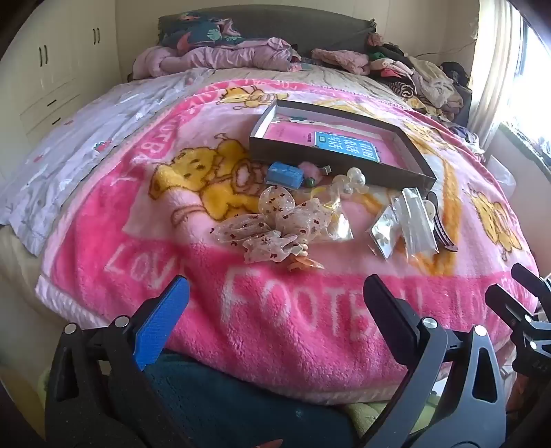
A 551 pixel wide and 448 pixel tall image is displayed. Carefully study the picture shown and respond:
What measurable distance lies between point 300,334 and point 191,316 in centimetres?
9.9

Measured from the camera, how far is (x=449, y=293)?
185 millimetres

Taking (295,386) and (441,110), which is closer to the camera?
(295,386)

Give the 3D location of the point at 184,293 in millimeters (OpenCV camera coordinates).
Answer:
(-48, 39, 101)

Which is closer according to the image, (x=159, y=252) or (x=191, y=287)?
(x=191, y=287)

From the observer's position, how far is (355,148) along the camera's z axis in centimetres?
36.1

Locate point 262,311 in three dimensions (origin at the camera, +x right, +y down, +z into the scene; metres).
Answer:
(-0.011, 0.078, 0.170)

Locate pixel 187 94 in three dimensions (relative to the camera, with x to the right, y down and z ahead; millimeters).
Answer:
(-328, -470, 650)

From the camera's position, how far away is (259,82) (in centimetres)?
64.6

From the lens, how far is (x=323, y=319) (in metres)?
0.18

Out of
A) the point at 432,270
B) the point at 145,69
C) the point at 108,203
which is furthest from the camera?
the point at 145,69

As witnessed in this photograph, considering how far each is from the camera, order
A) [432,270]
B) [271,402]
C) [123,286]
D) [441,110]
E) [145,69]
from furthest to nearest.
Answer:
[441,110], [145,69], [432,270], [123,286], [271,402]

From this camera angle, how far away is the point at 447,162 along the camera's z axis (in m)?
0.41

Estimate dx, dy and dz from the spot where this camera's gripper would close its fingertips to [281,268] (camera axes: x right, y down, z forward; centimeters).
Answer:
(0.6, 1.3, 7.3)

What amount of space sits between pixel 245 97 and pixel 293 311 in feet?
1.94

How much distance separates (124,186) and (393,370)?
417 mm

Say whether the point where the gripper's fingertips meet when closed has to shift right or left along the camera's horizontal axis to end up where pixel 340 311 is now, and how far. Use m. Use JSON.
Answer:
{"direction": "right", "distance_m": 0.061}

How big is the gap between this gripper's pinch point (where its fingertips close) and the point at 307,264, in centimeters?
7.6

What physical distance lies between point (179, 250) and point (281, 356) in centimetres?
14.1

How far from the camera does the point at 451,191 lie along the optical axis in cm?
31.1

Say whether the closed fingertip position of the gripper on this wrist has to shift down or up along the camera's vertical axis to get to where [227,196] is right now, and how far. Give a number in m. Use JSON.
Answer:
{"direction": "up", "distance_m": 0.064}

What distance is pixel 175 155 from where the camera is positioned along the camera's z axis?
0.33 metres

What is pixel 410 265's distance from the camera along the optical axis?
212 millimetres

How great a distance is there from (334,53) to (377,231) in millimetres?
1772

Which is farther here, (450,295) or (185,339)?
(450,295)

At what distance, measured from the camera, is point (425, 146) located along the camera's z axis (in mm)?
445

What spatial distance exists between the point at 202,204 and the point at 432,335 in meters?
0.24
